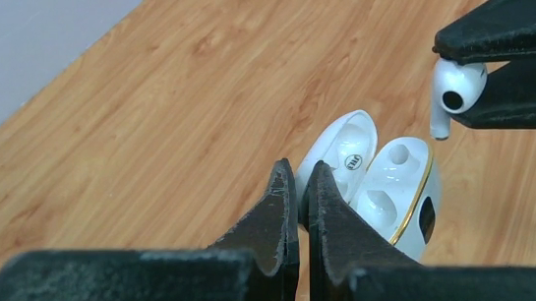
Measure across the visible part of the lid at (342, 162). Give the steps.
True size ≈ 2.2 cm
Edges: (313, 146), (364, 175)
Size in the image = √((364 - 313)² + (175 - 146)²) = 59 px
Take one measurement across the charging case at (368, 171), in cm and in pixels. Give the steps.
True size ≈ 5.0 cm
Edges: (316, 142), (437, 210)
Size in the image = √((437 - 316)² + (210 - 142)²) = 139 px
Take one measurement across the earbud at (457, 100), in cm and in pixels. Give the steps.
True size ≈ 1.1 cm
Edges: (432, 98), (475, 102)
Size in the image = √((475 - 432)² + (102 - 98)²) = 43 px
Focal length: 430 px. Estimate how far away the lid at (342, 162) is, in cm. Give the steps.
Distance from the camera = focal length × true size / size in the image = 430 × 2.2 / 59 = 16.0 cm
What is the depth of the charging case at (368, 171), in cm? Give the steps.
Distance from the camera = focal length × true size / size in the image = 430 × 5.0 / 139 = 15.5 cm
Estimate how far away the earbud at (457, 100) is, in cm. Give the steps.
Distance from the camera = focal length × true size / size in the image = 430 × 1.1 / 43 = 11.0 cm
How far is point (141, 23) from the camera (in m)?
0.628
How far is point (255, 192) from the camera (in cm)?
45.4
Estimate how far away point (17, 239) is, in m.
0.442
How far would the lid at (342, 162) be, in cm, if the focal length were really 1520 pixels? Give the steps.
Distance from the camera = focal length × true size / size in the image = 1520 × 2.2 / 59 = 56.7 cm
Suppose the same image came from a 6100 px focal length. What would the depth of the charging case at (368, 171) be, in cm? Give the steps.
Distance from the camera = focal length × true size / size in the image = 6100 × 5.0 / 139 = 219.4 cm
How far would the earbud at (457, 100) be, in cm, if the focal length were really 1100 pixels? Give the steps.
Distance from the camera = focal length × true size / size in the image = 1100 × 1.1 / 43 = 28.1 cm
